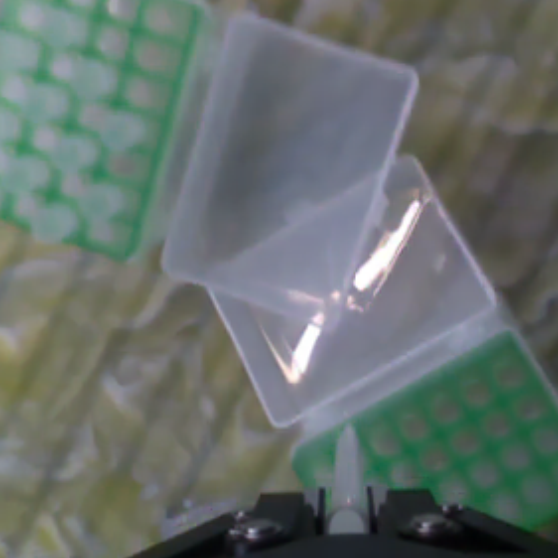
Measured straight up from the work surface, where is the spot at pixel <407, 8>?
0.0 centimetres.
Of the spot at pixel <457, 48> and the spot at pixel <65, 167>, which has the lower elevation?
The spot at pixel <457, 48>.
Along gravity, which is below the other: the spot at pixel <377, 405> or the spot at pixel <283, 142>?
The spot at pixel <283, 142>.
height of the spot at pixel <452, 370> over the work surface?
13.2 centimetres.
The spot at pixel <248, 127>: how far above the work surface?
8.1 centimetres.
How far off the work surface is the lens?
53.1 centimetres.
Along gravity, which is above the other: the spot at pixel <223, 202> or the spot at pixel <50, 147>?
The spot at pixel <50, 147>.
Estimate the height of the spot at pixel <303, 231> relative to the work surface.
8.1 centimetres.
